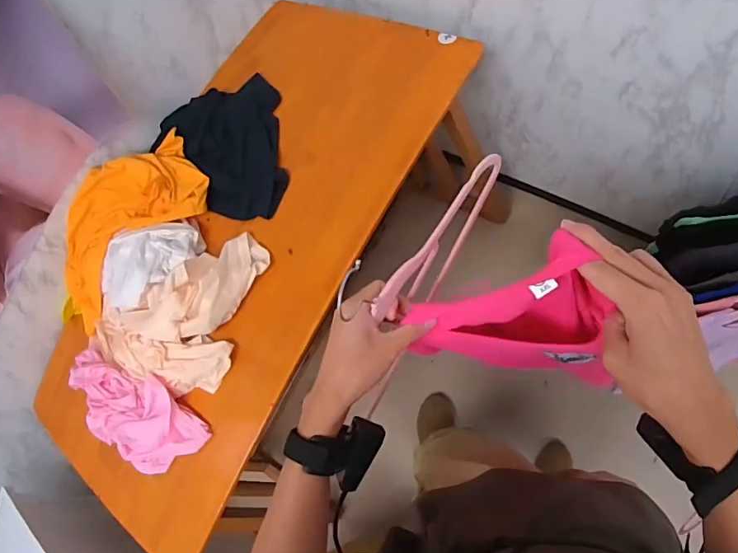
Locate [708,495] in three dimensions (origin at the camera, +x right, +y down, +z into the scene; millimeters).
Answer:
(208, 148, 249)

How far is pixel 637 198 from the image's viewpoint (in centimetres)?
121.7

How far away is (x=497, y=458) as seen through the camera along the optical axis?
687 mm

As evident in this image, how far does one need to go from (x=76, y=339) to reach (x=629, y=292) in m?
1.084

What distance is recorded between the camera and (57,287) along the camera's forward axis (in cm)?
95.1

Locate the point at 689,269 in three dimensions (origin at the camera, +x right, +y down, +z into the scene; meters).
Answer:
(0.499, -0.005, 0.684)

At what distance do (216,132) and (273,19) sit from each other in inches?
13.05

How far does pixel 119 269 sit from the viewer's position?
0.864 metres

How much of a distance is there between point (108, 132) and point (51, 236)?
24.3 centimetres

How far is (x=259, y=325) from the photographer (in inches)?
33.35

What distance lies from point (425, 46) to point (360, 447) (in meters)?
0.780

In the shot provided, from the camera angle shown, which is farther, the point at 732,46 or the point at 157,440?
the point at 157,440

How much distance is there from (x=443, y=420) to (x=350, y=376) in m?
1.046

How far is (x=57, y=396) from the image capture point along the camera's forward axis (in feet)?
3.102

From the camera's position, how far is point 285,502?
409mm

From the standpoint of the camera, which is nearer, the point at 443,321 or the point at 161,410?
the point at 443,321

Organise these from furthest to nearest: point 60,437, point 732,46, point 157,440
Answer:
1. point 60,437
2. point 157,440
3. point 732,46

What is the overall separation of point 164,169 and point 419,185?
0.743m

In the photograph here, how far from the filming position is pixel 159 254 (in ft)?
2.836

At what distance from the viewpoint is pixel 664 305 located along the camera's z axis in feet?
0.864

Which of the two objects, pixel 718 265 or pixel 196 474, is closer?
pixel 718 265

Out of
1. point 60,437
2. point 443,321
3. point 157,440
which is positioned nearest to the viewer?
point 443,321

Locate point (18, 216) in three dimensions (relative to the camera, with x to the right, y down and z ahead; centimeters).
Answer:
(-69.8, -9.8, 81.6)
